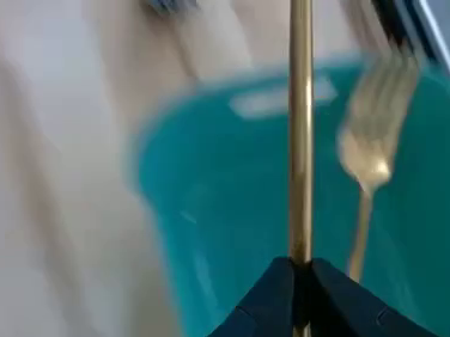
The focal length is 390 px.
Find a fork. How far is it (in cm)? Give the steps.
Location: (377, 106)
Edge pixels: (339, 154), (392, 168)
Apparent span = sqrt((392 - 339)**2 + (168 - 154)**2) = 55 px
Actual span ~ 2.7 cm
Depth = focal length * actual span / apparent span = 390 * 2.7 / 55 = 19.1 cm
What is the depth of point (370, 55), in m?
0.264
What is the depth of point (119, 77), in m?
0.229
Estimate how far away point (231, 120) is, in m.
0.178
